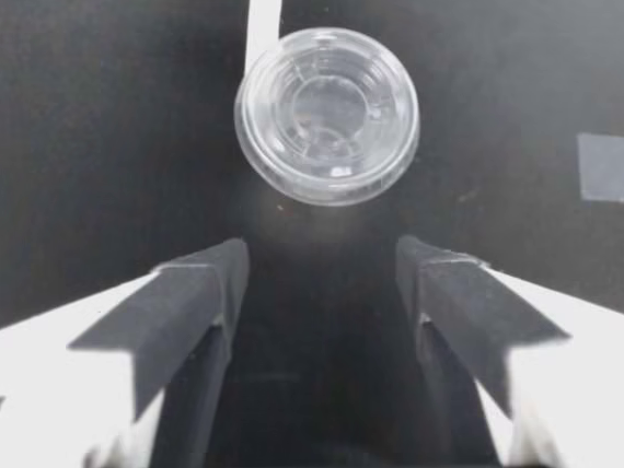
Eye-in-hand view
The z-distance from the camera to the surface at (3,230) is 19 centimeters.
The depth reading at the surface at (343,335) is 19 centimeters.
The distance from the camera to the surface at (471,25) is 21 centimeters.
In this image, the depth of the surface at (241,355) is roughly 18 centimeters.
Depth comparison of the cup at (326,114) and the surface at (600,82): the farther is the surface at (600,82).
